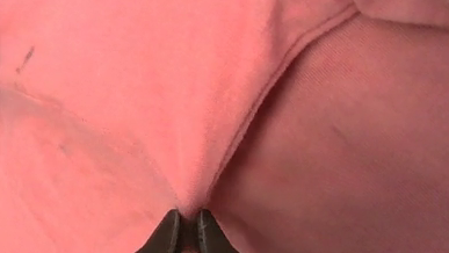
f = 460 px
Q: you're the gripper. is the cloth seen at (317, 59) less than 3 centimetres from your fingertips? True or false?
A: false
